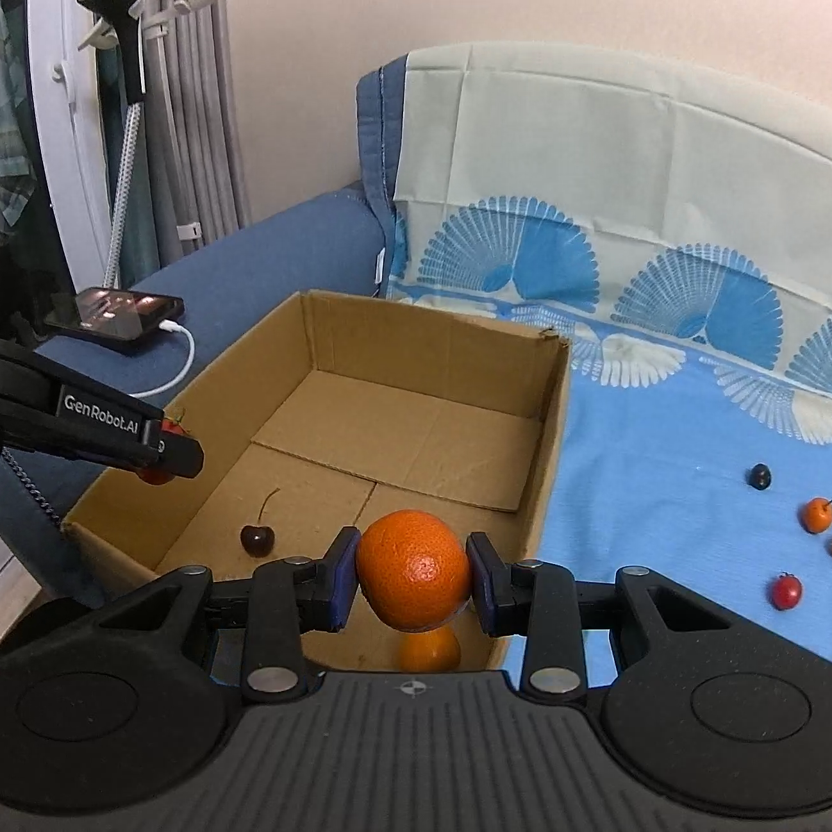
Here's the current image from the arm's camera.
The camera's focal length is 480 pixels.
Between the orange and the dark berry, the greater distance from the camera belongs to the dark berry.
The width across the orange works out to 1.1 in.
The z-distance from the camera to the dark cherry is 13.5 in.
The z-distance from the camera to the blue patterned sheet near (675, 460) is 18.0 in.
